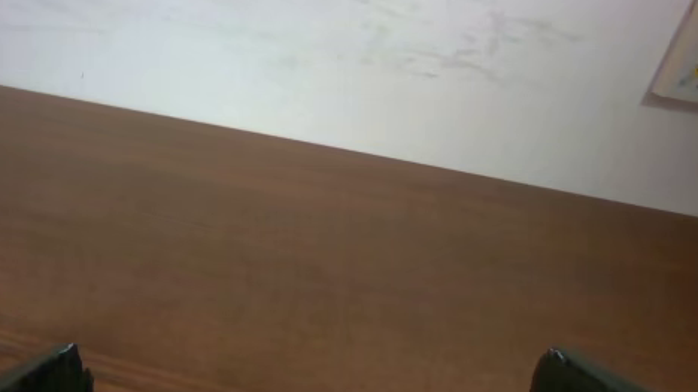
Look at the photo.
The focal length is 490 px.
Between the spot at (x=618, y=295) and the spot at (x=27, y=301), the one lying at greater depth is the spot at (x=618, y=295).
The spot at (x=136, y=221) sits 410 mm from the camera.
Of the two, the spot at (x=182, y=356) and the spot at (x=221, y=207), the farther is the spot at (x=221, y=207).
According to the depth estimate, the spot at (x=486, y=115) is 606 mm from the camera.
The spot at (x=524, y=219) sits 555 mm from the camera.
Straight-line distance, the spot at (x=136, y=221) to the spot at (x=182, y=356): 159 mm.
